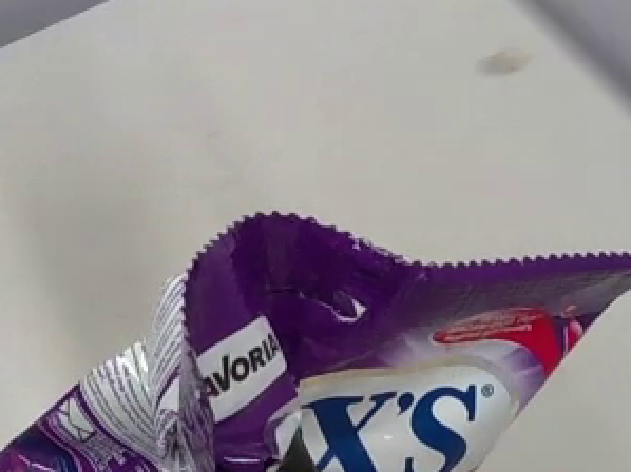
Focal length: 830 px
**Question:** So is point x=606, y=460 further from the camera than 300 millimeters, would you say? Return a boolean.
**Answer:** true

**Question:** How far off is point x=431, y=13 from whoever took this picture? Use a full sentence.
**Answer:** From the lens, point x=431, y=13 is about 699 millimeters away.

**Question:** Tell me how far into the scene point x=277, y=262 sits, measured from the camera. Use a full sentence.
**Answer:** The distance between the camera and point x=277, y=262 comes out to 137 millimeters.

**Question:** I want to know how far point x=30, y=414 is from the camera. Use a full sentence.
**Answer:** The camera is separated from point x=30, y=414 by 523 millimeters.

